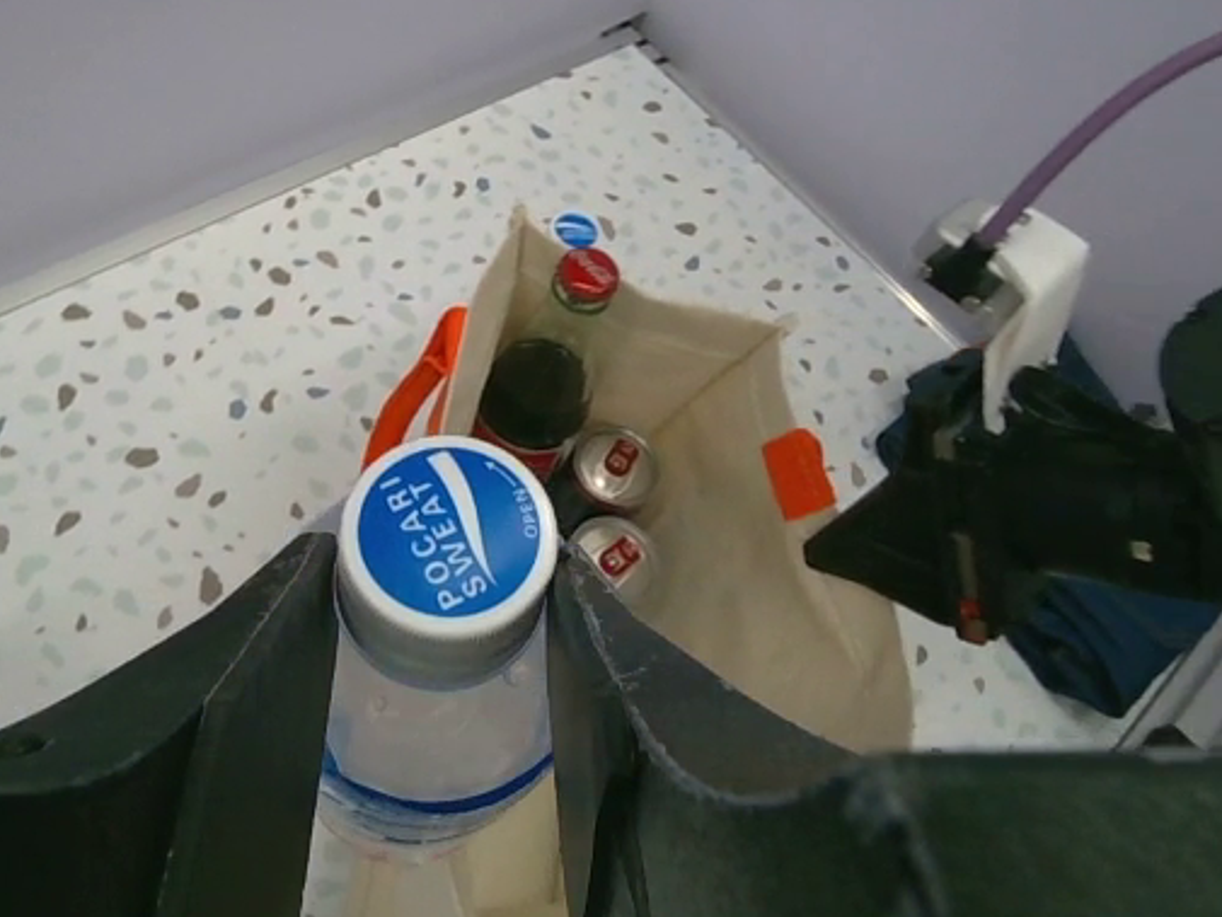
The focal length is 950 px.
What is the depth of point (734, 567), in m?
0.50
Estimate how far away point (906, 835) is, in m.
0.03
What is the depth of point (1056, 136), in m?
0.72
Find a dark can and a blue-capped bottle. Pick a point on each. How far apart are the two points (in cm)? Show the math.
Dark can: at (613, 545), depth ~ 51.1 cm
Blue-capped bottle: at (436, 729), depth ~ 15.0 cm
Gap across the image ~ 7.9 cm
Depth gap = 51.1 - 15.0 = 36.1 cm
Straight-line distance = sqrt(gap across the image**2 + depth gap**2) = sqrt(7.9**2 + 36.1**2) = 37.0 cm
